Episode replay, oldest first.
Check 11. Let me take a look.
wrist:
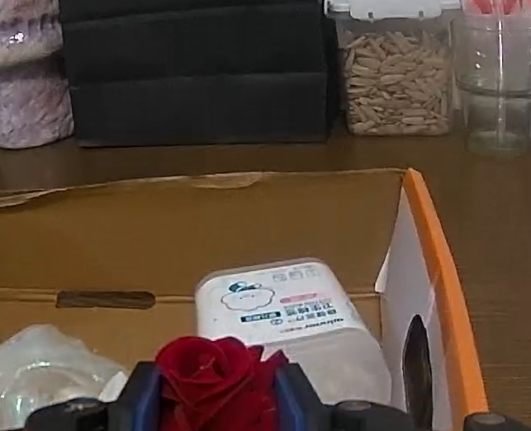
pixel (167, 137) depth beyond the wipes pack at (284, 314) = 0.347 meters
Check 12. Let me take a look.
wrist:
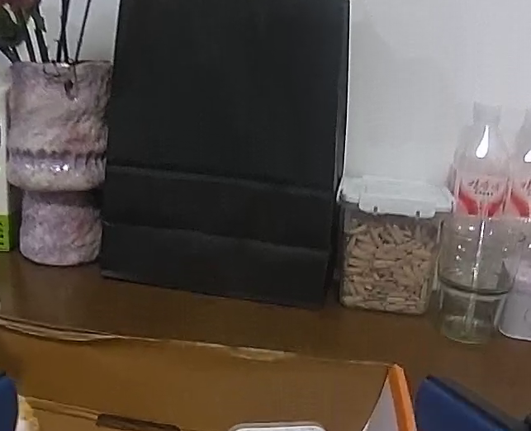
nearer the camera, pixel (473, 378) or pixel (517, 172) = pixel (473, 378)
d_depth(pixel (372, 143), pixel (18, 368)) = 0.309 meters
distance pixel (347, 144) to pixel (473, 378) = 0.321 meters
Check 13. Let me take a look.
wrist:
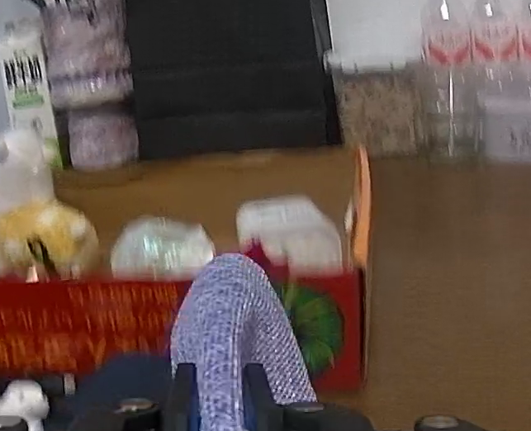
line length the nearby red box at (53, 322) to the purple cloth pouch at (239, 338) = 0.196 meters
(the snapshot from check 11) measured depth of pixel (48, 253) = 0.324 meters
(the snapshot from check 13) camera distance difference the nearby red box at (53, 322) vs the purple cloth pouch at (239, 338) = 0.163 meters
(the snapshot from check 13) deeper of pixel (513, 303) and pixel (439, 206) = pixel (439, 206)
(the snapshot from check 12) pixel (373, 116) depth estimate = 0.702 meters
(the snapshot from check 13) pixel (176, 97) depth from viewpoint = 0.785 meters
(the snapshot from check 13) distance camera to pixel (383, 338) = 0.349 meters
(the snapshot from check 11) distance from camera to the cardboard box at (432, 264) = 0.209 meters
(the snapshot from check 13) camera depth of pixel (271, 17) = 0.720 meters
